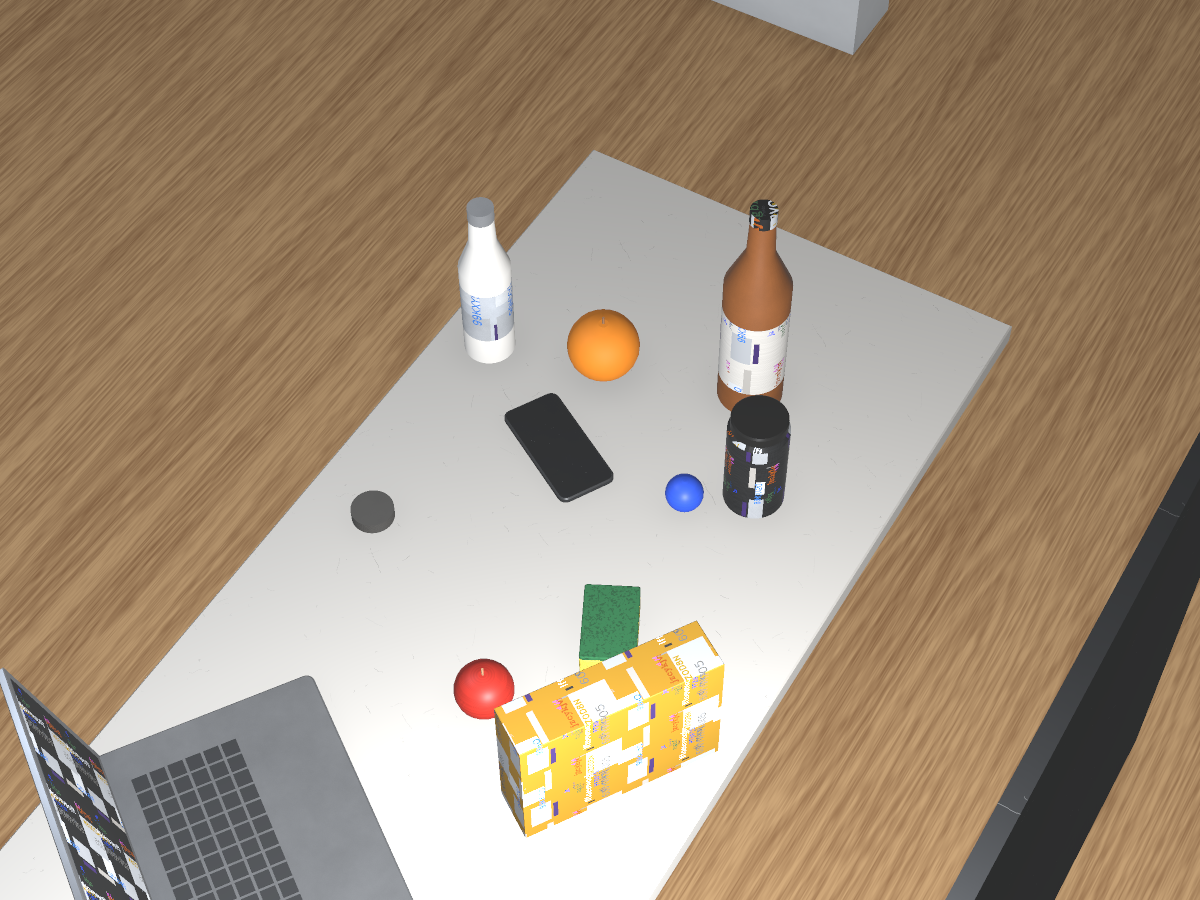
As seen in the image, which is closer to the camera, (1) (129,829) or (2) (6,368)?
(1) (129,829)

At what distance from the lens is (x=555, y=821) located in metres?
2.112

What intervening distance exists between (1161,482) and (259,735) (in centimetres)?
166.1

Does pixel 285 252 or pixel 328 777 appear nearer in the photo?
pixel 328 777

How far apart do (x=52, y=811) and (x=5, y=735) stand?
118.5 centimetres

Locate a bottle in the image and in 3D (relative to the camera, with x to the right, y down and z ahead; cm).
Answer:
(485,288), at (-12.8, -18.1, 237.7)

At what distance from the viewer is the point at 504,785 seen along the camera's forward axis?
2.107 m

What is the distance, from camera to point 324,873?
6.804 ft

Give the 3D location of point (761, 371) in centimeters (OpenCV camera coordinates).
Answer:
(18.0, -8.8, 236.8)

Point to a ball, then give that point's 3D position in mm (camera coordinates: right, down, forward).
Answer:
[684, 492], at (92, 46, 2318)

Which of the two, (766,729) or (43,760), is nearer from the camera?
(43,760)

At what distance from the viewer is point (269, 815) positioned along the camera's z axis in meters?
2.113

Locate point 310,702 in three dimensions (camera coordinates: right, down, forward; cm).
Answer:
(-29.9, 26.1, 219.1)

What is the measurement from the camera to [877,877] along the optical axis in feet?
9.428

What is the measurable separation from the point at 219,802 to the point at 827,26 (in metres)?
2.202

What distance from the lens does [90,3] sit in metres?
3.962

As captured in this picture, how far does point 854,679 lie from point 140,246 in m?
1.429

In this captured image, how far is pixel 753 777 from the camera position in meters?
2.967

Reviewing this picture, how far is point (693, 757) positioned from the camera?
2.151 metres
